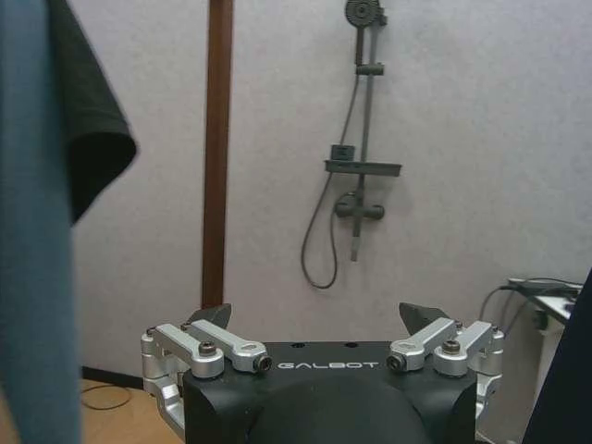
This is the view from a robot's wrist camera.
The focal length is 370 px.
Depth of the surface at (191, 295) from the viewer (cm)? The depth is 163.8 centimeters.
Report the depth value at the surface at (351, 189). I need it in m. Approximately 1.443 meters.
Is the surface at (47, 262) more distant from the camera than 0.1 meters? yes
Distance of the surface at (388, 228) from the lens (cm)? The camera is 144.0 centimeters from the surface at (388, 228).
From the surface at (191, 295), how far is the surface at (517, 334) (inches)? Just about 52.5 inches.
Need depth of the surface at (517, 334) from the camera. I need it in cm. About 136.1 centimeters.
